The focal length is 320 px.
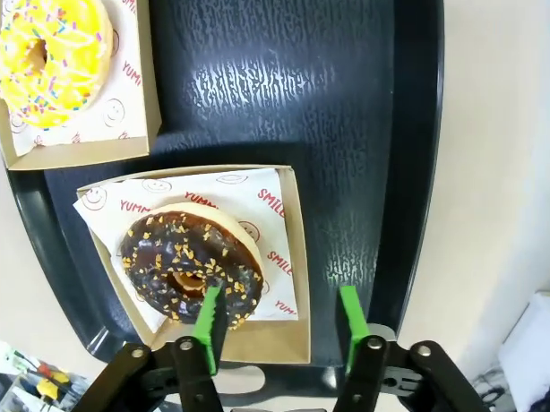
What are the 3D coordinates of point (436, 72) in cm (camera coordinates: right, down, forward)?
(7.6, -6.3, 13.1)

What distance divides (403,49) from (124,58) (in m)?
0.152

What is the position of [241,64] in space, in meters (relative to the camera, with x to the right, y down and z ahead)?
(-0.018, -0.077, 0.164)

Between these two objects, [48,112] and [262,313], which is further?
[262,313]

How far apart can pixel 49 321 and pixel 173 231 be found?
308mm

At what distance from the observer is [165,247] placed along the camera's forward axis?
0.523 ft

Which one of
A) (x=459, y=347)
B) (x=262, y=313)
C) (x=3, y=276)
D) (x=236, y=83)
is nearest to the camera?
(x=236, y=83)

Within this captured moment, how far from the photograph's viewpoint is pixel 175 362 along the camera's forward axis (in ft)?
0.290

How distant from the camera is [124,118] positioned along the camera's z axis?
0.559 ft

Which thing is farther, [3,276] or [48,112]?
[3,276]

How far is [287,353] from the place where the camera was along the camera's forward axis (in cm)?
22.5

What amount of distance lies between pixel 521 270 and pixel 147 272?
1591 millimetres

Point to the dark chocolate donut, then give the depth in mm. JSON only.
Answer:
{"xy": [191, 261], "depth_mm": 161}

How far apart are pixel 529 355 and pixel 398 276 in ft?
5.495

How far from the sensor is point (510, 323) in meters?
1.321

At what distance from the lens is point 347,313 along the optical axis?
113mm

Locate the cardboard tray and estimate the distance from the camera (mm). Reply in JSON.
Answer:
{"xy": [291, 261], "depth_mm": 187}

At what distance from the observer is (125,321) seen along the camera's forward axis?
271 mm

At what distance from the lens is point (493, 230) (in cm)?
19.2
